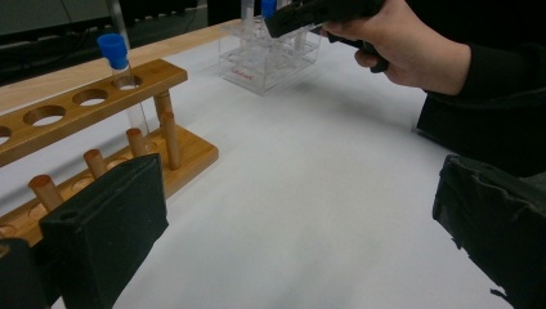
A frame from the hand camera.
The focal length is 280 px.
What's the blue cap at (111, 41)'s width? I need it in centimetres. Just the number. 1.5
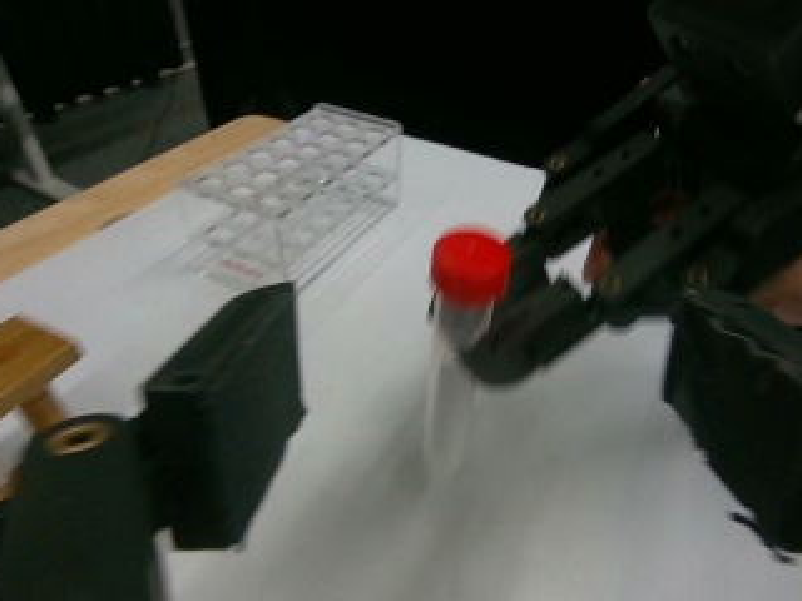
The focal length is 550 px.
What's the red cap's width? I need it in centimetres. Just the number. 2.0
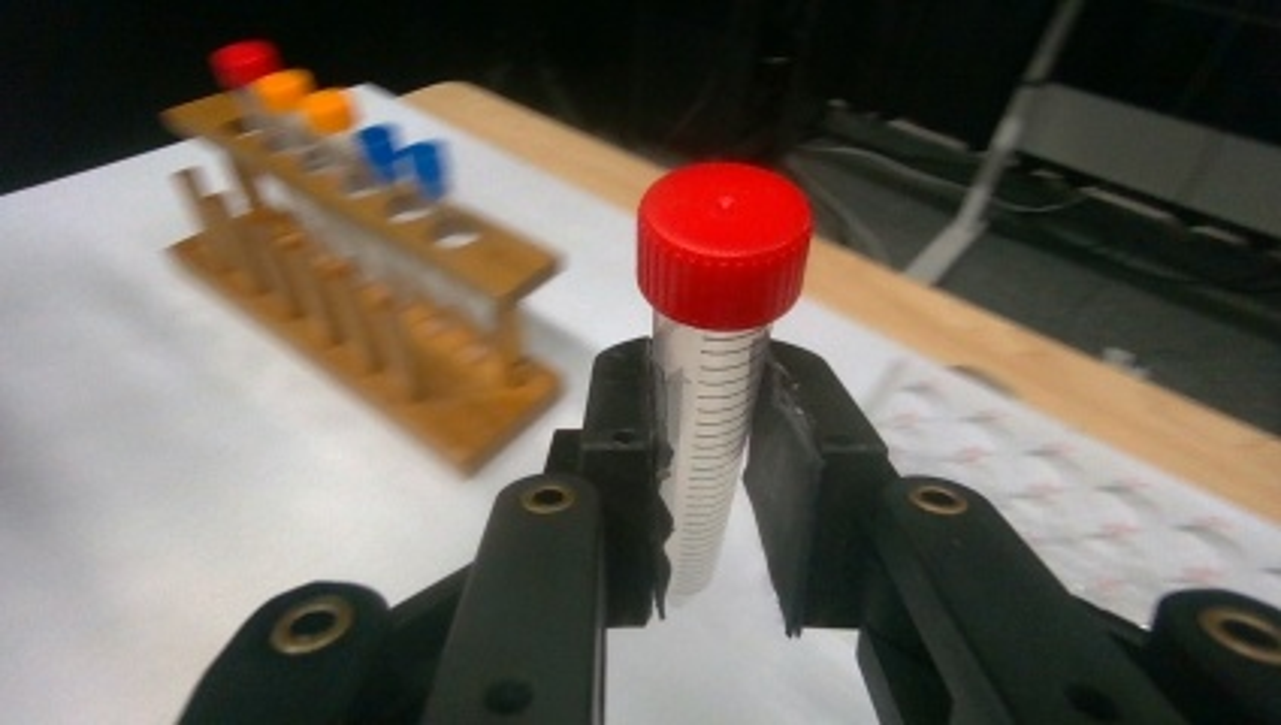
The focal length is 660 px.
What's the red screw cap at (723, 234)'s width? I need it in centimetres. Just the number. 1.7
